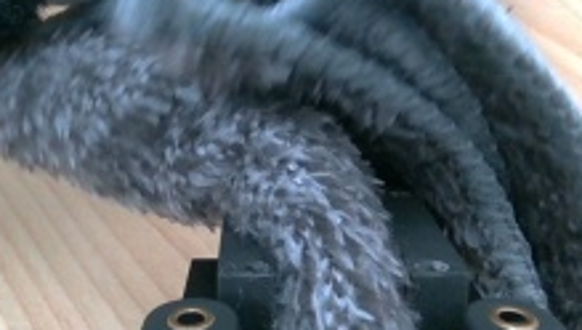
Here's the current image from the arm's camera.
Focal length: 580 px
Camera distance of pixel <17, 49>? The camera is separated from pixel <17, 49> by 94 mm.
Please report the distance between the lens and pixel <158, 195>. The camera sees pixel <158, 195> at a depth of 93 mm.
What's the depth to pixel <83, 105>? Relative to the camera, pixel <83, 105> sits at a depth of 90 mm.
